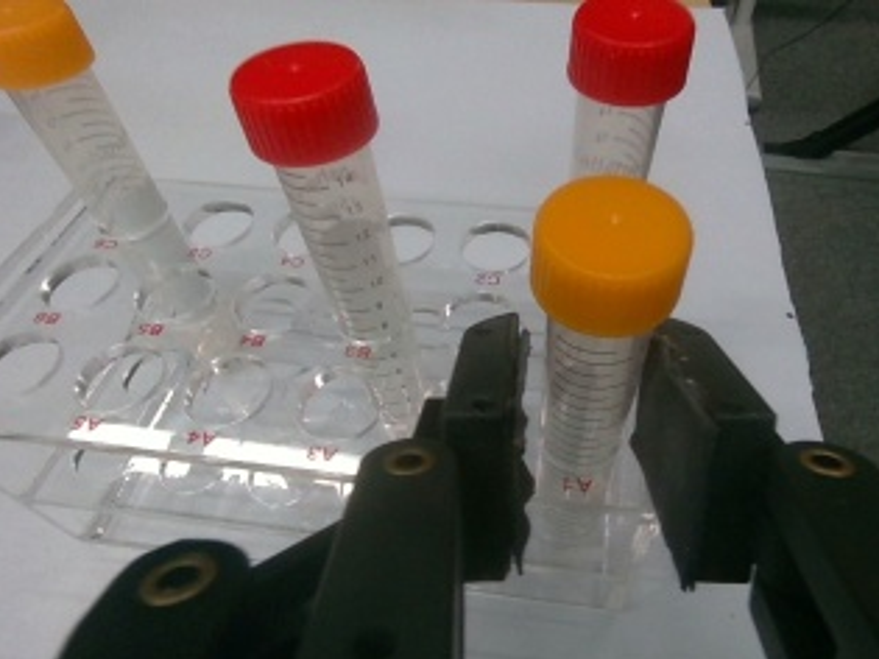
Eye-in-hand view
the orange cap @ (615, 235) span across ... 16mm.
range to the orange cap @ (615, 235) ... 64mm.
